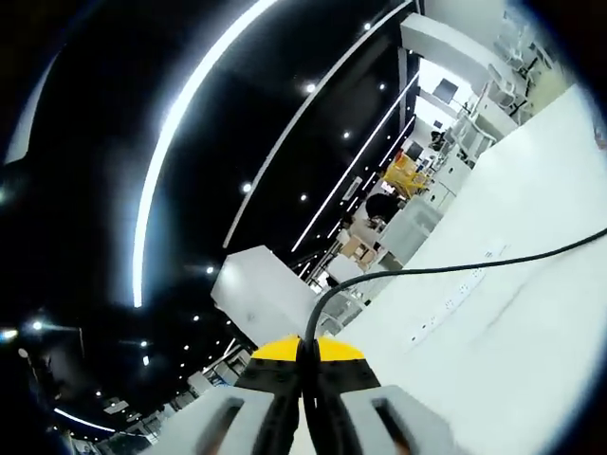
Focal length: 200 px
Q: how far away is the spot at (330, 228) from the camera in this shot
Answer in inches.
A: 198.2 in
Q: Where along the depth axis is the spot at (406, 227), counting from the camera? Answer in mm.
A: 1297 mm
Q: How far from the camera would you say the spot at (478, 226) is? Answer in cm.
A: 37.7 cm
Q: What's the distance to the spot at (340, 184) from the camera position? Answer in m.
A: 4.560 m
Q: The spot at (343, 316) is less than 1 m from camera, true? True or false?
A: false
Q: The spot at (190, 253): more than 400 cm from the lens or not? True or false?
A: false
